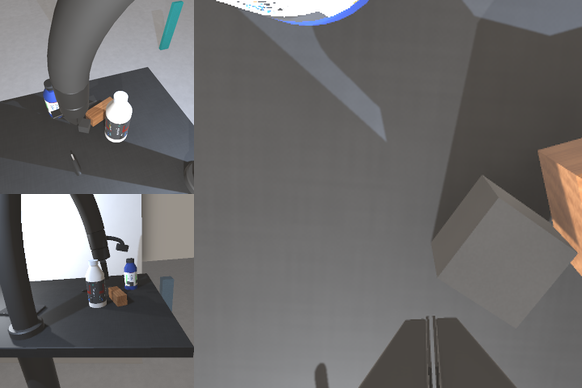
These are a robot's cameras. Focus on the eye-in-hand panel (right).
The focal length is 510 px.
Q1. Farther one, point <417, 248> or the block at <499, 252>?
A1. Point <417, 248>.

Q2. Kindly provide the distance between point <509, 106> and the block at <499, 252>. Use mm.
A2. Approximately 45 mm.

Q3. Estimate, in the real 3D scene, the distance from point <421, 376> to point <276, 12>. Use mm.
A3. Approximately 75 mm.

